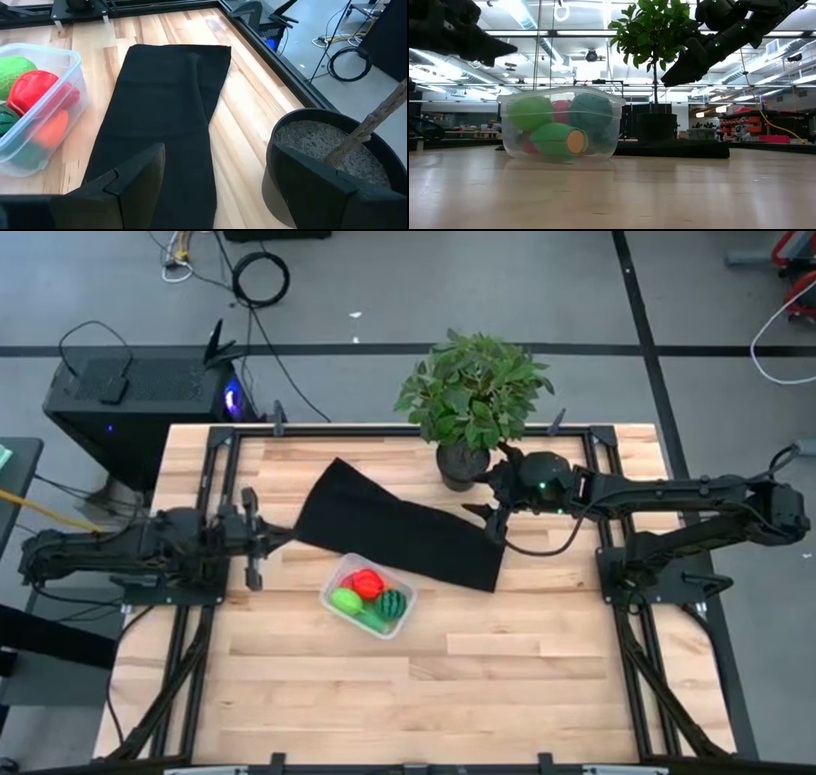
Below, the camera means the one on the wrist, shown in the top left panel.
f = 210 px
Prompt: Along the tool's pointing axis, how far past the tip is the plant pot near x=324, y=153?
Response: Something like 8.5 centimeters.

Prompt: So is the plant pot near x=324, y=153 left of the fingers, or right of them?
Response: Going by the photo, right.

